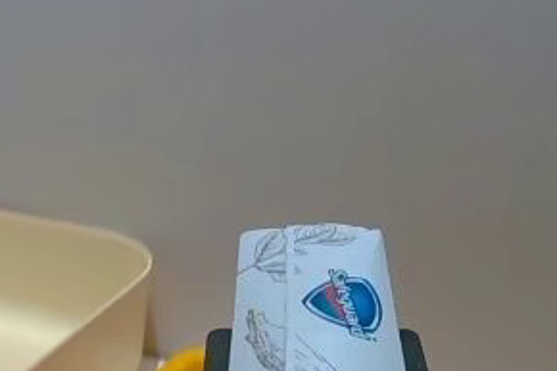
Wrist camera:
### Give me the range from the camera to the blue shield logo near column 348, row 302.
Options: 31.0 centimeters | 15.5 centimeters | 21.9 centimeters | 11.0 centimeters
15.5 centimeters

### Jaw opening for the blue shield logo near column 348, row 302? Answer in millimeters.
14 millimeters

